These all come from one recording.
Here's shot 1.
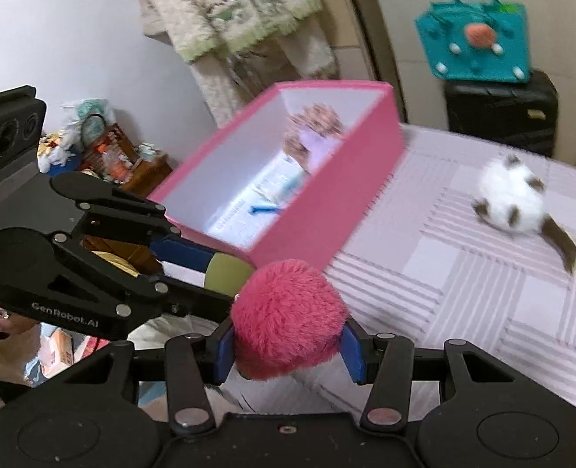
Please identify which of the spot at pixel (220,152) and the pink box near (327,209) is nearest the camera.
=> the pink box near (327,209)
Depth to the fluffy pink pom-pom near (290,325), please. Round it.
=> around 13 cm
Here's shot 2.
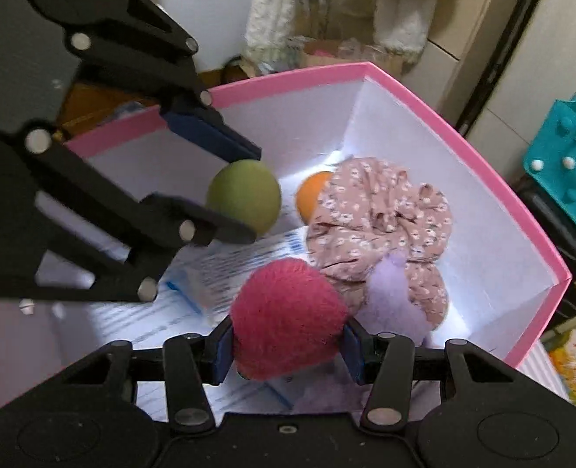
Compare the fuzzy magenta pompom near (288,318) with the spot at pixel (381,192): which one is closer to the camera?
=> the fuzzy magenta pompom near (288,318)
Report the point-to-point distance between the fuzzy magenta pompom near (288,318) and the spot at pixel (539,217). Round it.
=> around 68 cm
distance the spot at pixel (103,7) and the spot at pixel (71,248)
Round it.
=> around 9 cm
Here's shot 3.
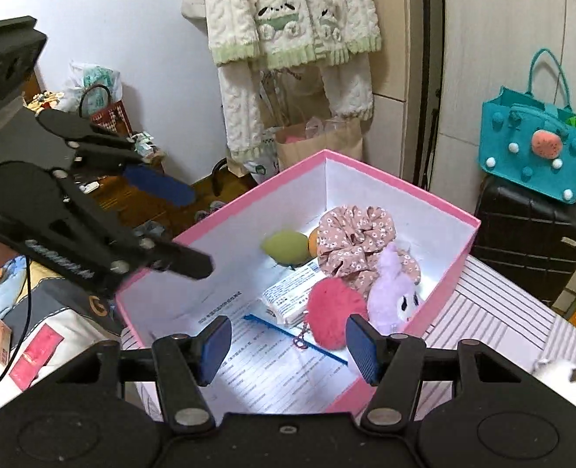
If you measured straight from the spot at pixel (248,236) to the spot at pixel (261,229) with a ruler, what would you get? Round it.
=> around 2 cm
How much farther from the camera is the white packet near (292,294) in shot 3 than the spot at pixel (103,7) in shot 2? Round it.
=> 23 cm
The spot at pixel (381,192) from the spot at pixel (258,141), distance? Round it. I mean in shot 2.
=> around 9 cm
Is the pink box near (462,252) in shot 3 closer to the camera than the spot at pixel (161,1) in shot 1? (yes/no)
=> yes
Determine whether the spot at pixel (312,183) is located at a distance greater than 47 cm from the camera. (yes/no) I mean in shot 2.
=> no
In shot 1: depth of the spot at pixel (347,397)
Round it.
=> around 25 cm
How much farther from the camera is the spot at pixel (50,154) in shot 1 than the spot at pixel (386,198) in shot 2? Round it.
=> 74 cm
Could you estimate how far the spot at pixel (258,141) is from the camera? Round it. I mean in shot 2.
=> around 21 cm
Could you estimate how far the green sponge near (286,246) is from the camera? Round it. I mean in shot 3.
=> around 37 cm
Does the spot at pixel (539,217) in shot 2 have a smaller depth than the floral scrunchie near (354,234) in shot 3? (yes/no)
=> no
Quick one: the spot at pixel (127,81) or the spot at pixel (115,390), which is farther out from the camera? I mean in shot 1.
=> the spot at pixel (127,81)
